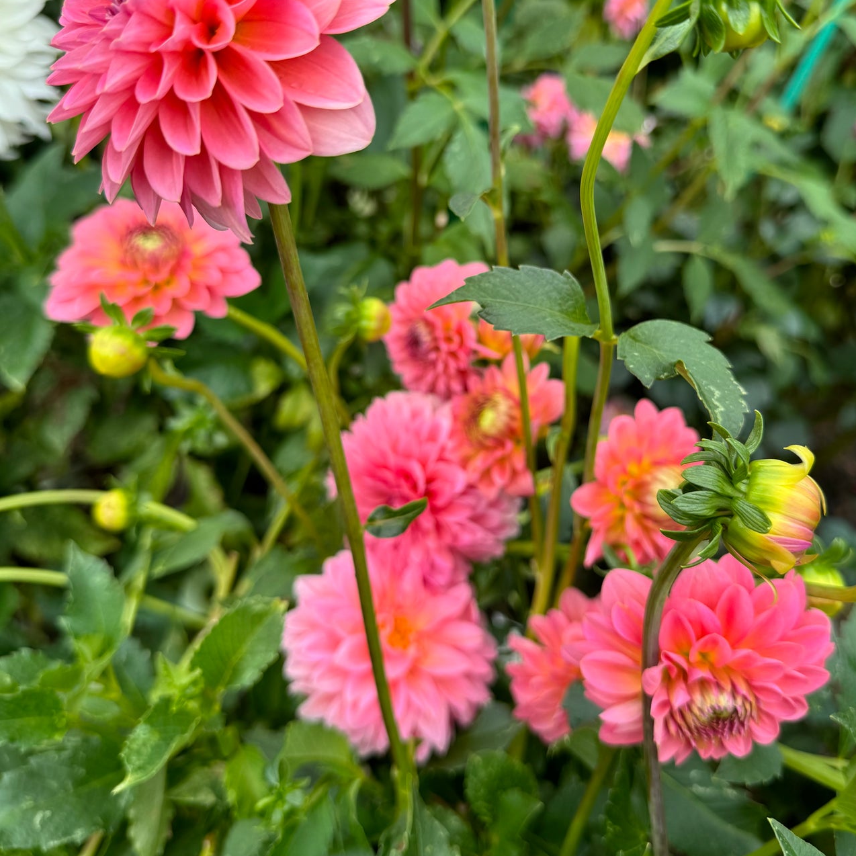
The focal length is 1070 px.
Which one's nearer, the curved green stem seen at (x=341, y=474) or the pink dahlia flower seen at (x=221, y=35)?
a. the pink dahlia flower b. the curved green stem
a. the pink dahlia flower
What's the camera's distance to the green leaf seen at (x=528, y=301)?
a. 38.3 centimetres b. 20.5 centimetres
a. 38.3 centimetres
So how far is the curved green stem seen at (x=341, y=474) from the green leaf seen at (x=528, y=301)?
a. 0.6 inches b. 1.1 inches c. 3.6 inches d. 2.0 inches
c. 3.6 inches
